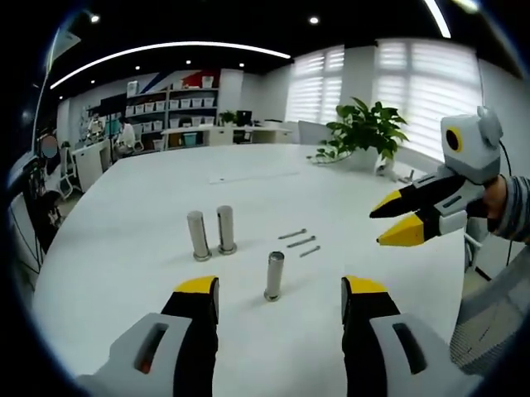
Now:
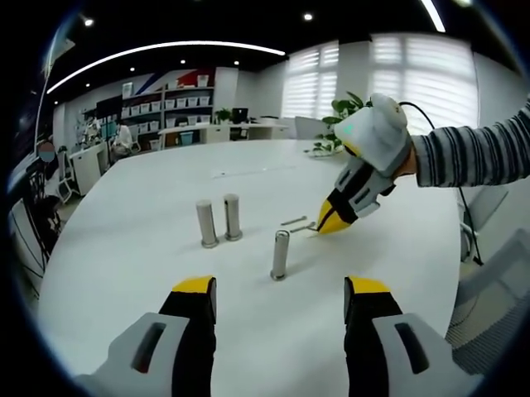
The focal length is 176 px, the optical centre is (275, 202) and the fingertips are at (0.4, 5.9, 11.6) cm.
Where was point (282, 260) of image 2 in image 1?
[275, 282]
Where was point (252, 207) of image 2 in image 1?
[249, 217]
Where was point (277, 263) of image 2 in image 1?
[271, 284]
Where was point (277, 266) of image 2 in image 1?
[271, 287]
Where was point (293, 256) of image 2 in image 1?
[289, 275]
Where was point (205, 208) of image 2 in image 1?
[197, 220]
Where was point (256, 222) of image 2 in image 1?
[252, 235]
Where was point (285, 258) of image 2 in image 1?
[279, 279]
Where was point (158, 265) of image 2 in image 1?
[149, 275]
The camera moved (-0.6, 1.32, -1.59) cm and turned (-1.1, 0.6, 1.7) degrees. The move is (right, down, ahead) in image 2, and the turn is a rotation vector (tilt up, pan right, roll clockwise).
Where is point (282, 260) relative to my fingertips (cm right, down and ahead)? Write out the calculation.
Same point in image 1: (275, 282)
Lens distortion: too large to triangulate
Depth ≈ 17.7 cm
Right of the camera ≈ 0.7 cm
Down from the camera ≈ 6.1 cm
From the fingertips = (right, down, depth) - fingertips = (0.7, 6.1, 17.7) - (0.4, 5.9, 11.6) = (0.3, 0.2, 6.1) cm
Between the fingers? no
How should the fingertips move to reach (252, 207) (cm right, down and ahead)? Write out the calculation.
Same point in image 1: (249, 217)
Lens distortion: small
Without the rotation = (249, 217) rotated by (1.1, -0.6, -1.7) degrees = (248, 214)
Parallax in y = 214 - 207 = 7 px, too small to triangulate
Depth ≈ 33.4 cm
Right of the camera = (x - centre x) × depth / focal length = (252 - 275) × 33.4 / 176 = -4.4 cm
Down from the camera = (y - centre y) × depth / focal length = (207 - 202) × 33.4 / 176 = 0.9 cm
From the fingertips = (right, down, depth) - fingertips = (-4.4, 0.9, 33.4) - (0.4, 5.9, 11.6) = (-4.8, -5.0, 21.8) cm
Between the fingers? no
